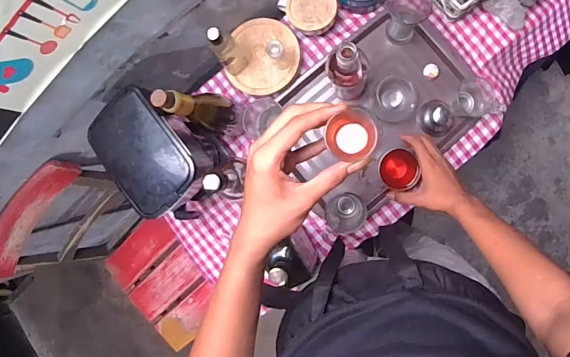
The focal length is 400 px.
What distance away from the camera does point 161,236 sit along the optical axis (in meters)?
1.161

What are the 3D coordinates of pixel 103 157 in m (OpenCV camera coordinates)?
(-0.306, -0.025, 0.617)

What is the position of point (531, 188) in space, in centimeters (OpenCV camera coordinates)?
(100.9, 7.4, 141.5)

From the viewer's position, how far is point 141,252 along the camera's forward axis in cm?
118.6

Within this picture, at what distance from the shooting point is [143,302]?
1.197 meters

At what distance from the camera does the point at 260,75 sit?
773 millimetres

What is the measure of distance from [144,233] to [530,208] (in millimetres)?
1475

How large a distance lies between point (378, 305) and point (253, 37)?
580 mm

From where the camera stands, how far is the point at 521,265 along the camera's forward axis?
44.8 cm

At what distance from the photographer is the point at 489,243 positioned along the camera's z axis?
51.6 centimetres

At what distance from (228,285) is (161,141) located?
0.287m

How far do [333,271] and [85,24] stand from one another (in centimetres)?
48.4

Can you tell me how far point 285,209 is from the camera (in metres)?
0.376

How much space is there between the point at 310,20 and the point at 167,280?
884mm

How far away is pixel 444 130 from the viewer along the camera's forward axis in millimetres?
764

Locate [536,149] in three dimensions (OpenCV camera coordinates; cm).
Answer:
(103.7, -9.0, 141.0)

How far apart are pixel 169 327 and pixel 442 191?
0.980 meters

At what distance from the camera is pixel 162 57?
2.295ft
